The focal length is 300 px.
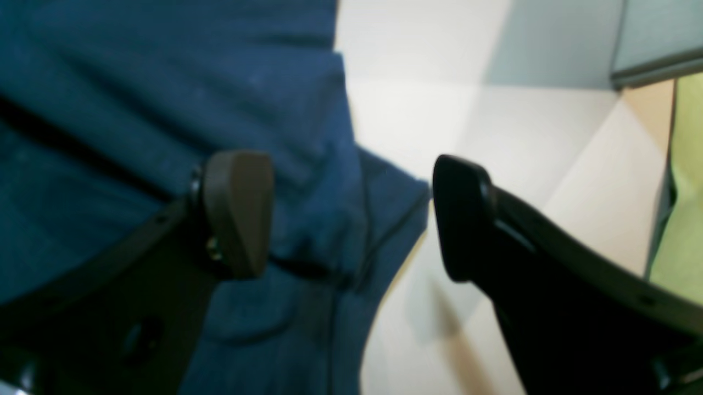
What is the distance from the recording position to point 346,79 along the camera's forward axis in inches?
7.42

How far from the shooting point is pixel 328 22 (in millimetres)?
180

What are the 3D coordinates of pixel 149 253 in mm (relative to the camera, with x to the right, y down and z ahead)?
(-42, 11, 62)

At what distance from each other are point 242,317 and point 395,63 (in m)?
0.183

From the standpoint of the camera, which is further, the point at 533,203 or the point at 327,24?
the point at 533,203

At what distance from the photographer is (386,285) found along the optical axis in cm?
19.7

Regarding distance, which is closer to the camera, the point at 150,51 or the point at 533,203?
the point at 150,51

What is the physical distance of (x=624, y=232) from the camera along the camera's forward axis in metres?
0.292

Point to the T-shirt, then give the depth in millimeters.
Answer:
(165, 82), 151 millimeters

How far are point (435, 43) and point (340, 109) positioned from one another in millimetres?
89

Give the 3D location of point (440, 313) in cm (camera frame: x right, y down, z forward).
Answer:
(6.3, 8.3, 21.6)

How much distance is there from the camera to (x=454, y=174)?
8.7cm

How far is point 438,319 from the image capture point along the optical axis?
0.215m

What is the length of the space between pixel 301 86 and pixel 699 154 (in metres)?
0.456

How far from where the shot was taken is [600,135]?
0.276m

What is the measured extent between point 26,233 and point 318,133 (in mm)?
146

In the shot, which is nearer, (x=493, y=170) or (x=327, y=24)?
(x=327, y=24)

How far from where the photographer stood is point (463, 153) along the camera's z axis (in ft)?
0.726
